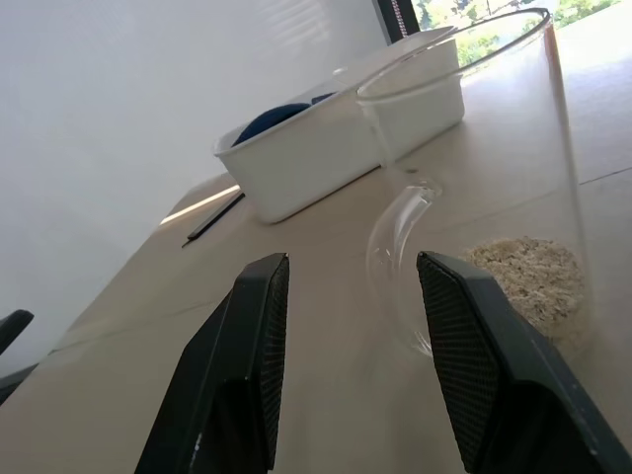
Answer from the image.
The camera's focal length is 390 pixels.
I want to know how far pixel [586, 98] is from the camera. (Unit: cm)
Around 28.1 centimetres.
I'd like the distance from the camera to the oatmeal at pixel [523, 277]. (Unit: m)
Around 0.152 metres.
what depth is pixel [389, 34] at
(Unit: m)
Around 0.670 metres.
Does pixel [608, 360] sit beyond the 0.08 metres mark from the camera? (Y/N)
Y.
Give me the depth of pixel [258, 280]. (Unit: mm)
Around 77 millimetres.
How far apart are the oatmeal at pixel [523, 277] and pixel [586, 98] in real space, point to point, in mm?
Around 209 millimetres.
